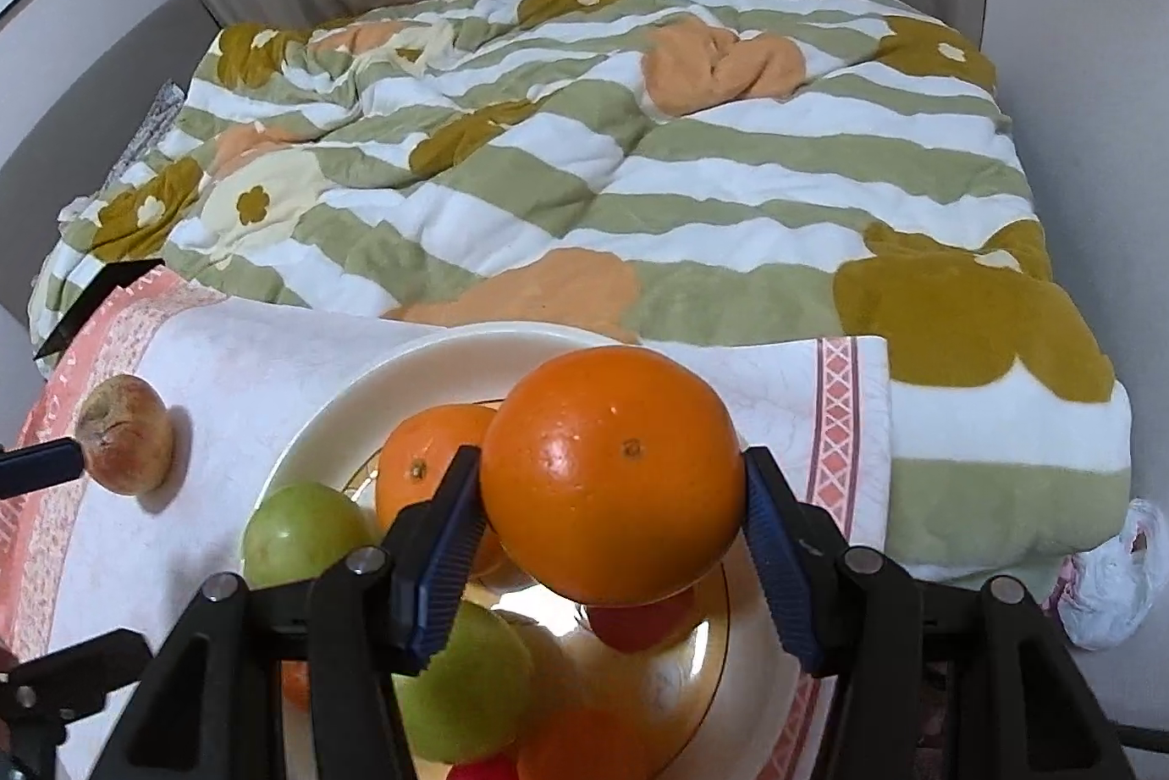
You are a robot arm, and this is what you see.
Input: Report the depth value at the cream plate. Report lengths in cm. A rough figure will do. Reply in plain English.
Output: Looks like 20 cm.
Input: I'd like the distance from the camera to the green-striped quilt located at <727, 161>. Report lengths in cm. A rough figure will do. Reply in plain English.
Output: Its depth is about 55 cm.
Input: To grasp the orange located at <609, 455>, what opening width is needed in cm? A rough figure will do. Reply in plain English.
Output: 5 cm
